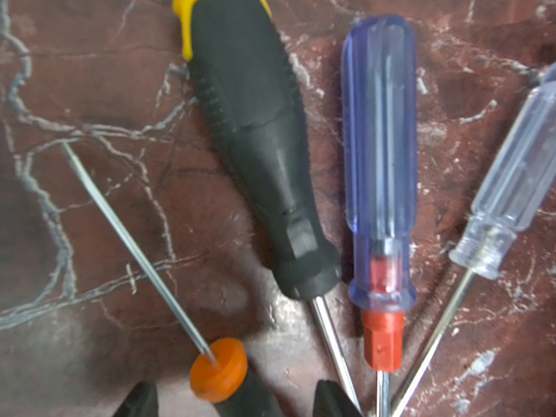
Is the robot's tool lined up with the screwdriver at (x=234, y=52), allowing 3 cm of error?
Nope
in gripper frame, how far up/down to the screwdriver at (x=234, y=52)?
You'd move 8.3 cm up.
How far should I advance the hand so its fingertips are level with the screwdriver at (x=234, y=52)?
2.1 cm from the fingertips.
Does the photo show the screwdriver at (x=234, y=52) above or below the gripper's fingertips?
The screwdriver at (x=234, y=52) appears above the gripper's fingertips in the photo.
